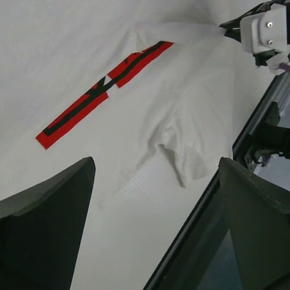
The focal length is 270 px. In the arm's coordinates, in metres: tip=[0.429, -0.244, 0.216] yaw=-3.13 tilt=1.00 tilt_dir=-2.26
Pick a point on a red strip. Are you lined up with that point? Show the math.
Red strip: at (103, 92)
Going straight down, the gripper lands at: (31, 123)
Error right in the image ≈ 0.089 m
Error up in the image ≈ 0.029 m
Image right, in the arm's axes = (cos(yaw), sin(yaw)) = (cos(-3.13), sin(-3.13)) = (-1.000, -0.012)
Image up, in the arm's axes = (-sin(yaw), cos(yaw)) = (0.012, -1.000)
Move = error right · image right + error up · image up = 0.089 · (-1.000, -0.012) + 0.029 · (0.012, -1.000) = (-0.089, -0.030) m
Goal = tip + move = (0.429, -0.244) + (-0.089, -0.030) = (0.340, -0.274) m
Length of the move = √((-0.089)² + (-0.030)²) = 0.094 m
Lined up (within 0.02 m)? 0.094 ≥ 0.02, so no
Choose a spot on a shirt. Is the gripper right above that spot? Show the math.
Shirt: at (75, 45)
Going straight down, the gripper lands at: (31, 123)
Error right in the image ≈ 0.053 m
Error up in the image ≈ 0.082 m
Image right, in the arm's axes = (cos(yaw), sin(yaw)) = (cos(-3.13), sin(-3.13)) = (-1.000, -0.012)
Image up, in the arm's axes = (-sin(yaw), cos(yaw)) = (0.012, -1.000)
Move = error right · image right + error up · image up = 0.053 · (-1.000, -0.012) + 0.082 · (0.012, -1.000) = (-0.052, -0.083) m
Goal = tip + move = (0.429, -0.244) + (-0.052, -0.083) = (0.377, -0.327) m
Length of the move = √((-0.052)² + (-0.083)²) = 0.098 m
Lined up (within 0.02 m)? 0.098 ≥ 0.02, so no
